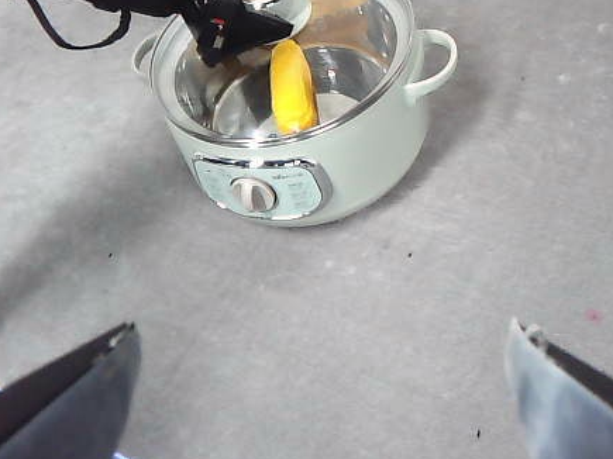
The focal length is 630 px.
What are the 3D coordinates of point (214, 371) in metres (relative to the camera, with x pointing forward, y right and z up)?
(0.548, -0.078, -0.121)

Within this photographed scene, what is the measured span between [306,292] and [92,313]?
206 mm

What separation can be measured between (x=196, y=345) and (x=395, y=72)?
0.29 m

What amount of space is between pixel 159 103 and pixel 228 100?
10.3cm

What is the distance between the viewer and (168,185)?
2.220 ft

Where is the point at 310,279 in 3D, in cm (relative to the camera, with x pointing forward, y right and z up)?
(57.5, 0.4, -4.5)

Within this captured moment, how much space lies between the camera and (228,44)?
0.51m

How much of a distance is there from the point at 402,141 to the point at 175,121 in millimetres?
194

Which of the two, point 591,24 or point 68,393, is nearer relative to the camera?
point 68,393

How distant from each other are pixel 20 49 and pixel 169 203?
38.1cm

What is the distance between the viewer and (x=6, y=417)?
0.09 meters

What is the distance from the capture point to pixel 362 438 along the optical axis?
0.49m

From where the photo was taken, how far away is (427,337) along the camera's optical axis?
520mm

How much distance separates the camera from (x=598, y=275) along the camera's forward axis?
0.51 meters

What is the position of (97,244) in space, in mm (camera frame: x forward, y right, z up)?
(654, -210, -15)

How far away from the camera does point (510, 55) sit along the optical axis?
2.180 feet

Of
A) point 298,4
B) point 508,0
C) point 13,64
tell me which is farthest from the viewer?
point 13,64

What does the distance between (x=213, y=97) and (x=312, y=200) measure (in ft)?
0.57

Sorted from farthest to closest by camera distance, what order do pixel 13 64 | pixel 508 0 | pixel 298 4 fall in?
pixel 13 64 → pixel 508 0 → pixel 298 4

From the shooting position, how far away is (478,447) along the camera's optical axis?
18.30 inches

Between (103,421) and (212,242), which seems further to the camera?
(212,242)

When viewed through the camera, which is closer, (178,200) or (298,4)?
(298,4)

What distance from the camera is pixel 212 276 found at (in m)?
0.60
